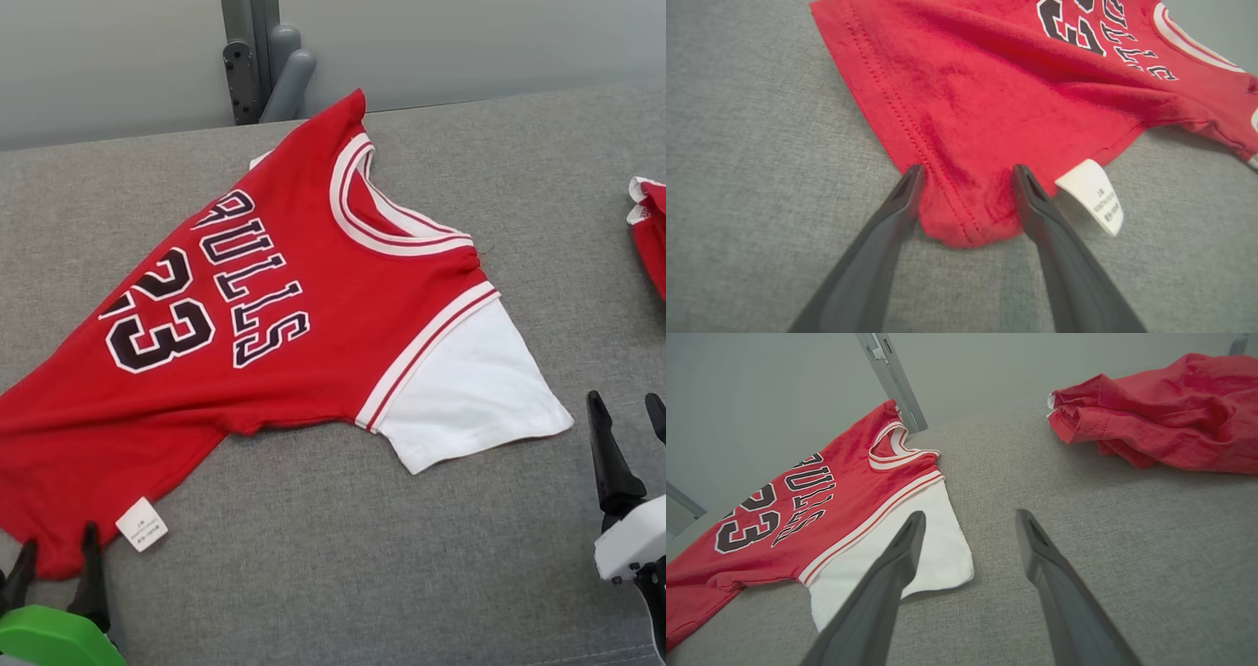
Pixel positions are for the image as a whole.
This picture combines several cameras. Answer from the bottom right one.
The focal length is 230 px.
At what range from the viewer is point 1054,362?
623 millimetres

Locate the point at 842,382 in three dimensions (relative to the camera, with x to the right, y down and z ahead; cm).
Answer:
(-33.8, -33.2, 64.3)

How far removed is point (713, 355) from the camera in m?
0.579

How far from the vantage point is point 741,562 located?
0.231 m

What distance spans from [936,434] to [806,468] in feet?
0.654

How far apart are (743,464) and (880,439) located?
0.801m

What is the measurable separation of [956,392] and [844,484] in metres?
0.490

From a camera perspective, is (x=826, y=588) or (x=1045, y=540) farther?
(x=826, y=588)

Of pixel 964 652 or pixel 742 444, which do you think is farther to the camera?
pixel 742 444

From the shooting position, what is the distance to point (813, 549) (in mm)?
221

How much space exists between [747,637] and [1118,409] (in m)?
0.352

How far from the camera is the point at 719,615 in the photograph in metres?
0.216

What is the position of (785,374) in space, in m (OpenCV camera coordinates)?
(-0.495, -0.349, 0.622)

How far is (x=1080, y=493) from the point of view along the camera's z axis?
186mm

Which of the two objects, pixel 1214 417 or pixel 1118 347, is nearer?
pixel 1214 417

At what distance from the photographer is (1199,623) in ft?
0.362

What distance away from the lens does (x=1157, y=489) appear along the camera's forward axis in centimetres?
16.8
